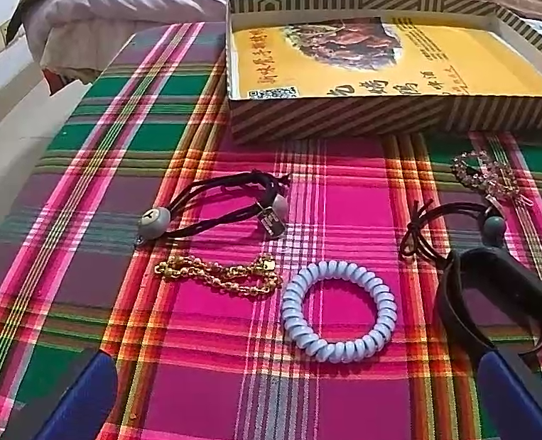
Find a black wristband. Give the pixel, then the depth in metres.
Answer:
(498, 294), 0.203 metres

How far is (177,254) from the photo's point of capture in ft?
0.756

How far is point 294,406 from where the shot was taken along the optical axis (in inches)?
6.71

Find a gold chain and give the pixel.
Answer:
(216, 274)

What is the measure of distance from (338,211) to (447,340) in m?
0.097

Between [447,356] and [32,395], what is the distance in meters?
0.195

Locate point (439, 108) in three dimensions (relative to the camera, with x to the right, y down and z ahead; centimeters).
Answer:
(11.7, -7.9, 28.2)

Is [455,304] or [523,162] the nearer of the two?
[455,304]

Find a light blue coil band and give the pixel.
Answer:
(339, 310)

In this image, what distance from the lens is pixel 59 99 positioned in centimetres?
138.4

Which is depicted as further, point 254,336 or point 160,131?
point 160,131

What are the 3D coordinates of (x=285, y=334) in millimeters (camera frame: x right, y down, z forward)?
(6, 52, 195)

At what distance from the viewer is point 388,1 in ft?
1.450

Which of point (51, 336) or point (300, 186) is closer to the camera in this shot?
point (51, 336)

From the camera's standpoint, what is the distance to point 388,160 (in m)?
0.280

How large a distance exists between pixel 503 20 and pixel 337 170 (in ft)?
1.152

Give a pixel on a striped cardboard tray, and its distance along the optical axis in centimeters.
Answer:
(418, 120), 29.0 centimeters

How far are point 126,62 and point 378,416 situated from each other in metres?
0.388

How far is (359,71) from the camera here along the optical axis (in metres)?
0.360

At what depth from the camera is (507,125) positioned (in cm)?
29.9

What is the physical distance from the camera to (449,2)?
0.442 m
